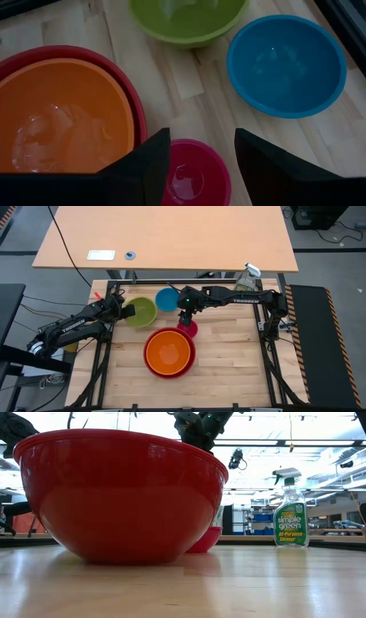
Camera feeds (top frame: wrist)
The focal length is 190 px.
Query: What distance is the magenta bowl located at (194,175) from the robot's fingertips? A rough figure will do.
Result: Approximately 19 cm
